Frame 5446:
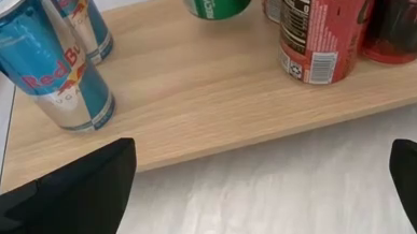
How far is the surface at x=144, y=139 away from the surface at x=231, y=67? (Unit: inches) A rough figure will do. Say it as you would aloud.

Four inches.

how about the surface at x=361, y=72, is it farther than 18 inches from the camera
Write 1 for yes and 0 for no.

0

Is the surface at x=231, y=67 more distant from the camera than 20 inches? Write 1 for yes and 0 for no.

0

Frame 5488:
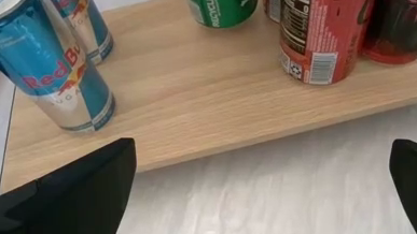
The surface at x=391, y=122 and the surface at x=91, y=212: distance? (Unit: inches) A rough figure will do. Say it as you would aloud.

Twelve inches.

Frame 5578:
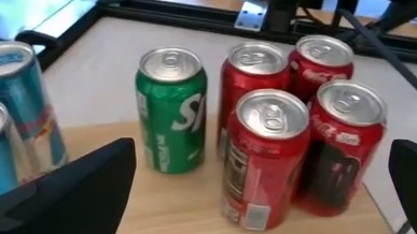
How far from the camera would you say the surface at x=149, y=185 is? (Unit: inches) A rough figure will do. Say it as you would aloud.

Fourteen inches.

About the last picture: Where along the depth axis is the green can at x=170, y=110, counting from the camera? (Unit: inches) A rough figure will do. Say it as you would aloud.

Twelve inches.

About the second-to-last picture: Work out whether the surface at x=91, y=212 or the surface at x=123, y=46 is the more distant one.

The surface at x=123, y=46.

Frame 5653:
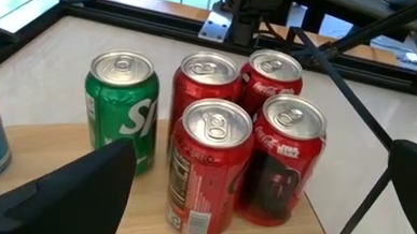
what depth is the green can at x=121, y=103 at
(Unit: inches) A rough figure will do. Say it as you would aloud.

Eleven inches.

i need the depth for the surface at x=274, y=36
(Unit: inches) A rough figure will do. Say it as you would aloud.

Twenty-eight inches.

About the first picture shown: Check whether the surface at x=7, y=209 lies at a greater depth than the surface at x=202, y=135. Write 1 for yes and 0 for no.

0

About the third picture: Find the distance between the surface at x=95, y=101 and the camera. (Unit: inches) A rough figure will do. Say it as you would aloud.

Twenty inches.

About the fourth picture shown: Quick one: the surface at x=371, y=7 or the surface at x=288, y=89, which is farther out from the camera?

The surface at x=371, y=7.

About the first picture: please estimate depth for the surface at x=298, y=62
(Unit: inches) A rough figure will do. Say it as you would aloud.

Ten inches.

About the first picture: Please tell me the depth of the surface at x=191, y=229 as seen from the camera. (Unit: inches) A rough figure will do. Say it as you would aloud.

Eleven inches.

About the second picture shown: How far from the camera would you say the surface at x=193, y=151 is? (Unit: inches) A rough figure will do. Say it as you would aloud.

Eleven inches.

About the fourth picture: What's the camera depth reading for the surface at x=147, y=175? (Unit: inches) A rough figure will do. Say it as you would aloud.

Fifteen inches.

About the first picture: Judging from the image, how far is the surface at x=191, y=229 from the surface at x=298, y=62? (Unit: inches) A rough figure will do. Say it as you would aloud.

Six inches.

